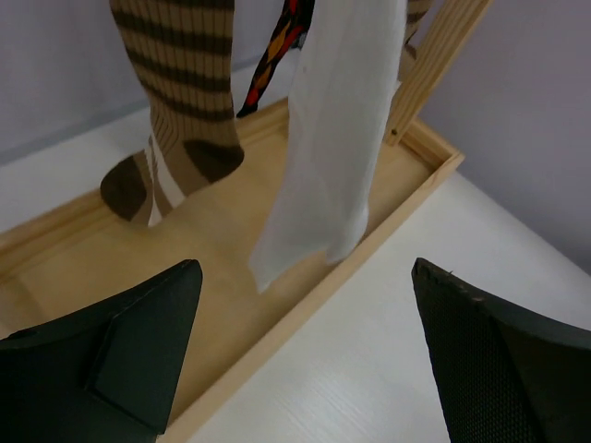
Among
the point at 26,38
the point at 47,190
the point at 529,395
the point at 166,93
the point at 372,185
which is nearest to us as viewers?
the point at 529,395

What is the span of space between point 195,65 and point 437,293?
0.19 m

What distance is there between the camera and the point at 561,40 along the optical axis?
462 millimetres

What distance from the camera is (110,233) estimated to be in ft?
1.25

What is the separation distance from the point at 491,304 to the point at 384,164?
47.8 centimetres

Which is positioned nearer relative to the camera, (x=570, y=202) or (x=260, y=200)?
(x=260, y=200)

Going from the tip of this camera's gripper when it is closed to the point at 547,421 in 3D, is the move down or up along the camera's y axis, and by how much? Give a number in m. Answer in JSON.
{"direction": "down", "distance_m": 0.018}

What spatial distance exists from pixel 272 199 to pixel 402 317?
8.38 inches

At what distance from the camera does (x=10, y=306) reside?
31.9 cm

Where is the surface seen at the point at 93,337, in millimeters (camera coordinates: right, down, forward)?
(-45, 25, 77)

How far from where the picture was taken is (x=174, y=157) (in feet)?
0.98

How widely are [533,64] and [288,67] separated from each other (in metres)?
0.38

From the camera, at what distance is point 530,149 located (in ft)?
1.81

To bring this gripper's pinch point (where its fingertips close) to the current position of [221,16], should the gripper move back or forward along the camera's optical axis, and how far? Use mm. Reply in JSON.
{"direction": "forward", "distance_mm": 46}

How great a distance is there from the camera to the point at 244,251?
16.23 inches

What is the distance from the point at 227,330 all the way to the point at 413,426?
8.26 inches

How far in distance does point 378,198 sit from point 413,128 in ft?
0.45

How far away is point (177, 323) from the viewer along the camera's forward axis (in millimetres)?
125

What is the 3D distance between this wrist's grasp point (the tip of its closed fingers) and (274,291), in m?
0.26

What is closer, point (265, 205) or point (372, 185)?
point (265, 205)

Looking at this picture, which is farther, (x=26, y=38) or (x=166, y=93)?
(x=26, y=38)

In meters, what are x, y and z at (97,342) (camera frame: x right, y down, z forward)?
(-0.045, 0.027, 0.078)

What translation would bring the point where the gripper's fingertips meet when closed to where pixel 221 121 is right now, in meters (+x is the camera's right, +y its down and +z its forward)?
(-0.057, -0.090, 0.104)

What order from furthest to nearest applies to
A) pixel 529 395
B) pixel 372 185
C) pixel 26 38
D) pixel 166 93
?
1. pixel 372 185
2. pixel 26 38
3. pixel 166 93
4. pixel 529 395

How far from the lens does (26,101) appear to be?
400mm

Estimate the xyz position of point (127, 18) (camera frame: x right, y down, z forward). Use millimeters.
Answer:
(-101, -119, 209)

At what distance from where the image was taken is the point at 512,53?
504mm
